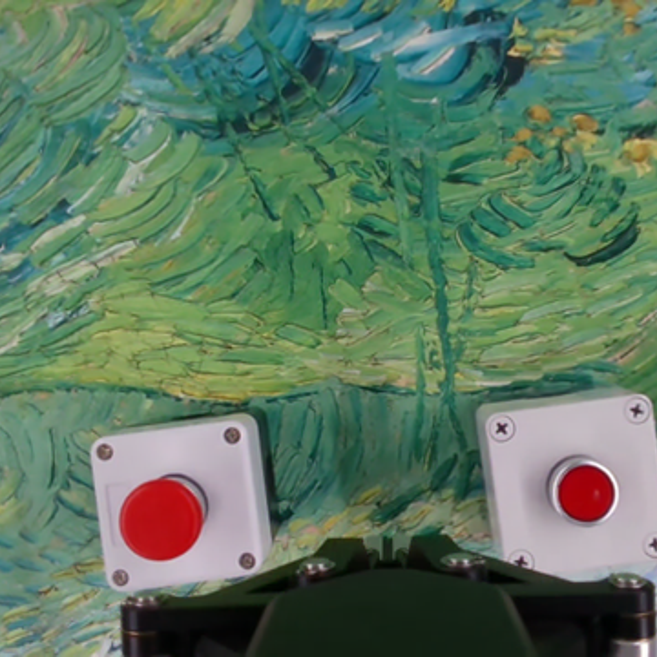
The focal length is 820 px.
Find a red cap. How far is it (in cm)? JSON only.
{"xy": [161, 513], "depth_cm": 34.9}
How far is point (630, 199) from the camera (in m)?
0.443
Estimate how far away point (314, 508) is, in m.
0.444
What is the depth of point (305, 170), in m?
0.442
